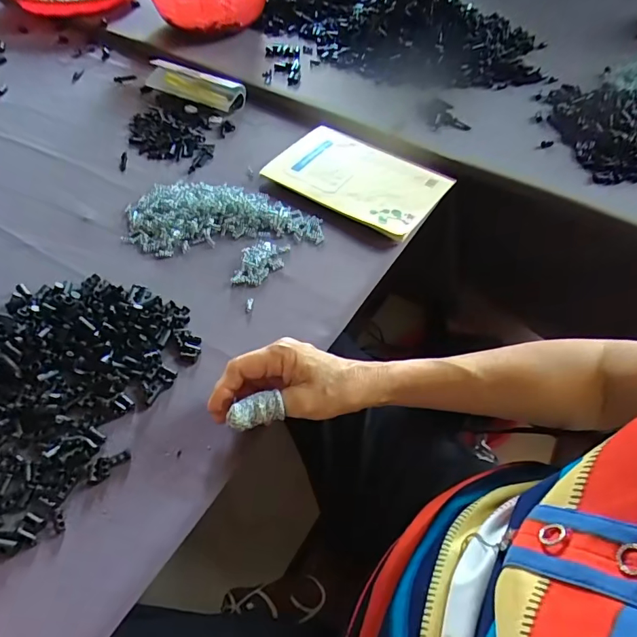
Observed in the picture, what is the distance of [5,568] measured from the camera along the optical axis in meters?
0.317

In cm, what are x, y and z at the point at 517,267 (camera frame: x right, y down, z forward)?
(32.7, -8.3, 75.6)

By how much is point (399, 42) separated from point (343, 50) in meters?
0.095

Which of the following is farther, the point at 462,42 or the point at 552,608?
the point at 462,42

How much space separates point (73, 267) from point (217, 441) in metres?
0.266

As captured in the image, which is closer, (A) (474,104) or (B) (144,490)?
(B) (144,490)

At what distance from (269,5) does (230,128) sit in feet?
1.112

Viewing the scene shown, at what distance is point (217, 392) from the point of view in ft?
1.144

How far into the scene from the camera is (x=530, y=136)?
64.4cm

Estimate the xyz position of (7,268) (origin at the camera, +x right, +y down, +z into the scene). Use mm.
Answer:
(-335, -54, 494)

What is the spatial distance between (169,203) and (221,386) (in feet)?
0.929

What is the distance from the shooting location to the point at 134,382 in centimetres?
40.6

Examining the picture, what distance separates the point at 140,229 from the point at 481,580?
0.471 m

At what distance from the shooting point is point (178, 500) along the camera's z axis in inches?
13.59

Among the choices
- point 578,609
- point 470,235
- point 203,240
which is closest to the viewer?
point 578,609

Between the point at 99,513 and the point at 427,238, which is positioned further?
the point at 427,238

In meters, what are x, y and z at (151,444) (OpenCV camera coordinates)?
(-0.136, 0.103, 0.375)

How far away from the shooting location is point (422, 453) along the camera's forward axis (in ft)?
1.609

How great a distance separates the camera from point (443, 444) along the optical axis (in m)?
0.501

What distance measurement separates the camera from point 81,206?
56.2 centimetres

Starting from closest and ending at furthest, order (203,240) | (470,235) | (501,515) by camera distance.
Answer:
(501,515), (203,240), (470,235)

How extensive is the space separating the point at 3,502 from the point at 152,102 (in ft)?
1.940

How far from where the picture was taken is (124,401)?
39.2cm
